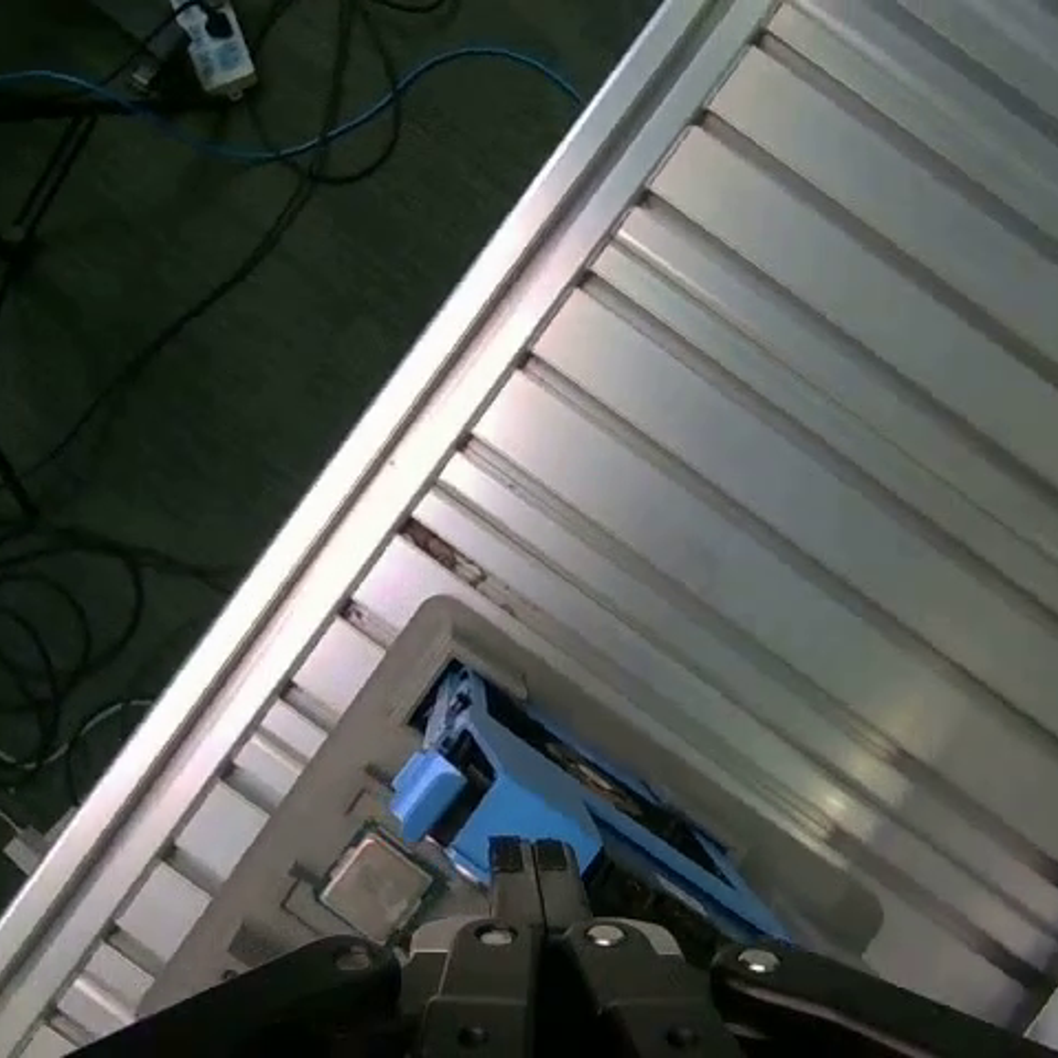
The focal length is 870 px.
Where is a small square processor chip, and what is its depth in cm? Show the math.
Position in the image: (366, 884)
Edge pixels: (340, 860), (415, 914)
Span in pixels = sqrt((415 - 340)^2 + (914 - 860)^2) = 92 px
Physical span ≈ 3.4 cm
Distance from the camera = focal length * physical span / span in pixels = 870 * 3.4 / 92 = 32.2 cm
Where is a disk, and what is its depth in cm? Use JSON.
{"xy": [441, 790], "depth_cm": 17.8}
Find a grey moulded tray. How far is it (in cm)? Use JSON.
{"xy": [347, 761], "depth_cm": 33.5}
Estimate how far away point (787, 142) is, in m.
0.343
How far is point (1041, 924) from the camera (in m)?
0.343
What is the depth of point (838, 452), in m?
0.343
